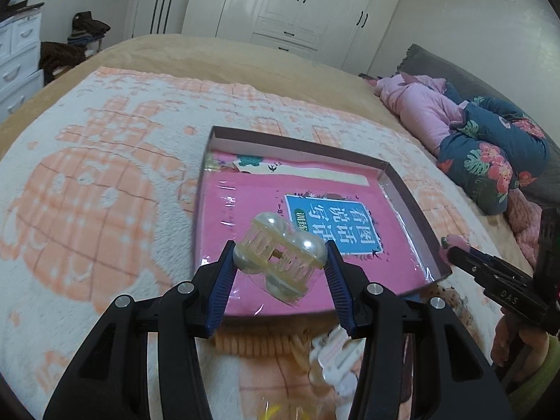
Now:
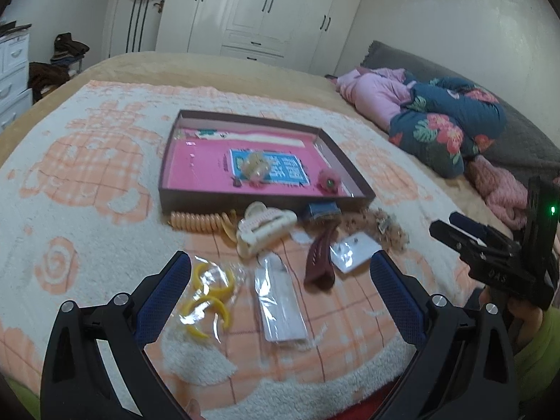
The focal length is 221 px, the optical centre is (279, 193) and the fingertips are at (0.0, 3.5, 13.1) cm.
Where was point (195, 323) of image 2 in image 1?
out of view
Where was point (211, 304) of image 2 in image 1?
out of view
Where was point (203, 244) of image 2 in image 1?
[265, 376]
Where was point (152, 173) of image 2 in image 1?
[174, 240]
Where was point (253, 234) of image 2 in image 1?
[338, 371]
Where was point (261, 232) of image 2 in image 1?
[347, 363]
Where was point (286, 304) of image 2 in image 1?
out of view
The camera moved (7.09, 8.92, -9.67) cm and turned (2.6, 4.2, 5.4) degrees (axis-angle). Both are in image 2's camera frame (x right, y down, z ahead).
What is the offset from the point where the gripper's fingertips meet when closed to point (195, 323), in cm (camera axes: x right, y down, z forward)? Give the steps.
Match in image 1: out of view, so can't triangulate
Depth ≈ 14.7 cm
Right of the camera ≈ -6.8 cm
Down from the camera ≈ 10.5 cm
Offset = (right, down, depth) - fingertips = (-6.8, 10.5, 14.7) - (0.0, 3.5, 13.1) = (-6.8, 7.0, 1.6) cm
Between the fingers? no
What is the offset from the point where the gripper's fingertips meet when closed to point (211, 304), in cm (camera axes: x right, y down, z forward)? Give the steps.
Match in image 1: out of view, so can't triangulate
Depth ≈ 15.7 cm
Right of the camera ≈ -5.5 cm
Down from the camera ≈ 9.1 cm
Offset = (right, down, depth) - fingertips = (-5.5, 9.1, 15.7) - (0.0, 3.5, 13.1) = (-5.5, 5.6, 2.6) cm
Between the fingers? no
